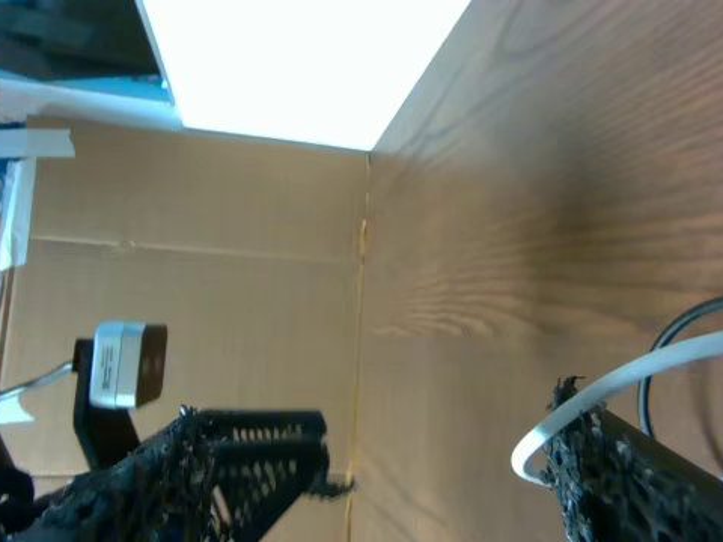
The depth at the spot at pixel column 68, row 47 is 0.77 m.
The distance separating the spot at pixel column 94, row 62 and the spot at pixel column 64, row 136 is roughly 0.14 m.
Between the spot at pixel column 481, row 435 and the spot at pixel column 64, row 136, the one lying at greater depth is the spot at pixel column 64, row 136.
The distance from the spot at pixel column 390, row 62 to the spot at pixel column 189, row 461 is 0.63 m.
